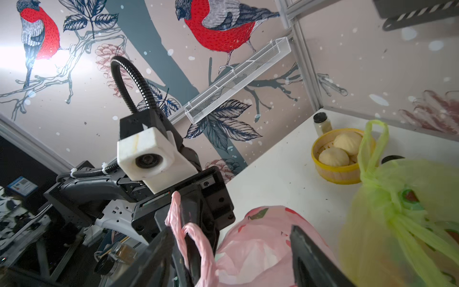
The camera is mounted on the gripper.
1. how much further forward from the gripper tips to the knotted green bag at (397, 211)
around 10 cm
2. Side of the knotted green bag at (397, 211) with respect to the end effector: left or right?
right
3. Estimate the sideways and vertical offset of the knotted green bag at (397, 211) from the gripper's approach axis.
right 23 cm; down 9 cm
